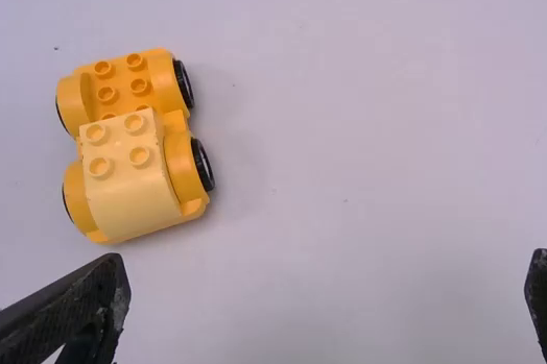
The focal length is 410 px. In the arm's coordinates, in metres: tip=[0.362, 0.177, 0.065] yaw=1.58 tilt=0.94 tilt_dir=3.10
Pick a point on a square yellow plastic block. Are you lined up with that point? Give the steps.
Square yellow plastic block: at (133, 202)
Where the gripper would land if it went straight down: (316, 305)
Gap right in the image ≈ -0.077 m
Gap up in the image ≈ 0.038 m
Image right, in the arm's axes = (cos(yaw), sin(yaw)) = (cos(1.58), sin(1.58)) = (-0.009, 1.000)
Image up, in the arm's axes = (-sin(yaw), cos(yaw)) = (-1.000, -0.009)
Move = gap right × image right + gap up × image up = -0.077 × (-0.009, 1.000) + 0.038 × (-1.000, -0.009) = (-0.037, -0.077) m
Target = tip + move = (0.362, 0.177) + (-0.037, -0.077) = (0.325, 0.100) m
Distance to move = √((-0.037)² + (-0.077)²) = 0.085 m
Lined up (within 0.02 m)? 0.085 ≥ 0.02, so no
